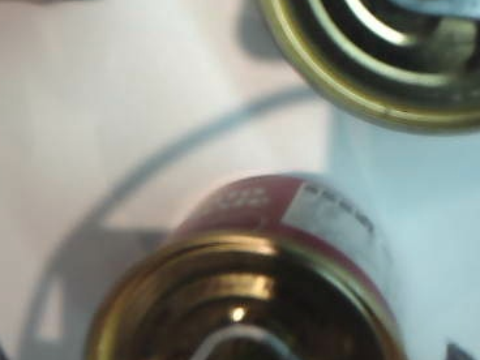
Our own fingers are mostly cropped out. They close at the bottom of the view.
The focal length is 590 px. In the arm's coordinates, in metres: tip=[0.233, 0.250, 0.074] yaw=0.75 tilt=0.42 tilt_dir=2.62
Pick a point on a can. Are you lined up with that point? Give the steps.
Can: at (255, 328)
Going straight down, the gripper lands at: (225, 349)
Offset right in the picture: about 0.004 m
Offset up in the picture: about 0.004 m
Picture right, in the arm's axes = (cos(yaw), sin(yaw)) = (cos(0.75), sin(0.75)) = (0.732, 0.682)
Picture up, in the arm's axes = (-sin(yaw), cos(yaw)) = (-0.682, 0.732)
Move = offset right * picture right + offset up * picture up = 0.004 * (0.732, 0.682) + 0.004 * (-0.682, 0.732) = (0.000, 0.006) m
New position = tip + move = (0.233, 0.250) + (0.000, 0.006) = (0.233, 0.256) m
Distance to move = sqrt(0.000^2 + 0.006^2) = 0.006 m
Lined up (within 0.02 m)? 0.006 < 0.02, so yes
